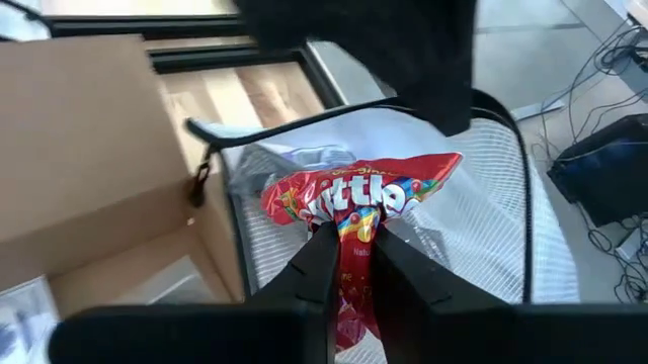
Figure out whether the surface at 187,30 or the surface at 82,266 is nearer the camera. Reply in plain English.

The surface at 82,266, it seems.

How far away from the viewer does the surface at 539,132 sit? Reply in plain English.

Looks like 216.0 cm.

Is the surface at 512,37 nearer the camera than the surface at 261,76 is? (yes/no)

no

